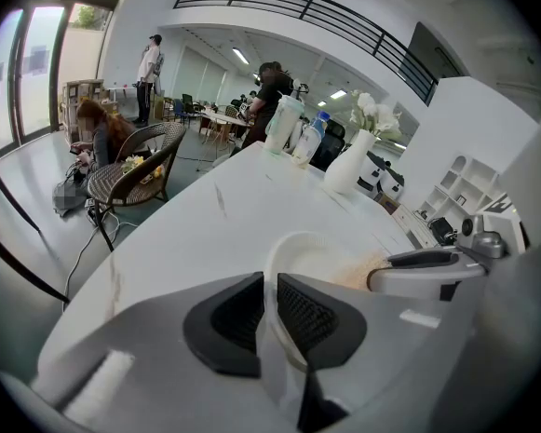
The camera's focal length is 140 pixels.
**Question:** Using depth, how far is the surface at (247, 287) from the surface at (189, 125)? Tell me briefly.
**Answer:** My estimate is 420.5 cm.

**Question:** How far away does the surface at (197, 87) sit from the point where this was shot? Tell me briefly.
**Answer:** That's 316.6 cm.

**Question:** Any idea how far the surface at (292, 310) is from the surface at (152, 204)? Tell me briefly.
**Answer:** roughly 128.5 cm

**Question:** What's the length of the vector from the surface at (197, 87) to the surface at (195, 129)? Tell me briefly.
**Answer:** Close to 225.0 cm.

**Question:** What's the distance from my viewpoint to the surface at (247, 287)? Tell me briefly.
**Answer:** Approximately 8.7 cm.

**Question:** how far away is the surface at (292, 310) from the camera in this shot
Tell me briefly.
**Answer:** 8.7 cm, roughly.

**Question:** The surface at (152, 204) closer than 40 cm to the lens? Answer yes or no.
**Answer:** no

**Question:** am i right that the surface at (195, 129) is further from camera than the surface at (261, 164)
Answer yes or no.
**Answer:** yes

